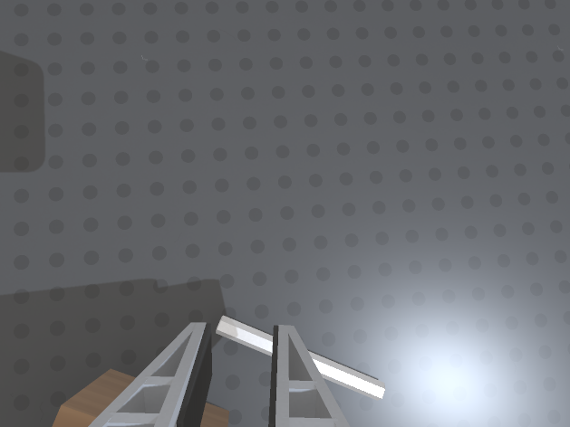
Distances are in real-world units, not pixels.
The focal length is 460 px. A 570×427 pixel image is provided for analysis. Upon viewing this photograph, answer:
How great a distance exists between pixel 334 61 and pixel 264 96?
3.2 centimetres

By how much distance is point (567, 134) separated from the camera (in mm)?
190

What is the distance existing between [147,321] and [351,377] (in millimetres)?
76

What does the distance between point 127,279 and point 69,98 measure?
7.2cm

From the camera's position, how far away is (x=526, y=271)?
0.592 ft

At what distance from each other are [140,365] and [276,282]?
0.056 meters

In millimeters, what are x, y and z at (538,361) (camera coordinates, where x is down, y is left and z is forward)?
(57, -98, 176)

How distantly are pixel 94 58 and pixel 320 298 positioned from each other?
12.6 cm

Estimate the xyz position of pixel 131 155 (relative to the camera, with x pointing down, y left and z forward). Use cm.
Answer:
(-2.2, 5.8, 17.2)

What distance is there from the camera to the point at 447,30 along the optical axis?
0.191 m

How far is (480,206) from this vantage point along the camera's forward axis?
182mm

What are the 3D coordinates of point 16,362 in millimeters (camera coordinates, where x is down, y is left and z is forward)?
(52, 93, 159)

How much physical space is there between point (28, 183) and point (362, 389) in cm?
14.2

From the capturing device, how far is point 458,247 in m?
0.179

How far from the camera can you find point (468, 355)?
0.572ft

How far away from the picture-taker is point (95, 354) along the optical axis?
16.2 centimetres

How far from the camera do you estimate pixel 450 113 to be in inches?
7.32

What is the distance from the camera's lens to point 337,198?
17.7cm
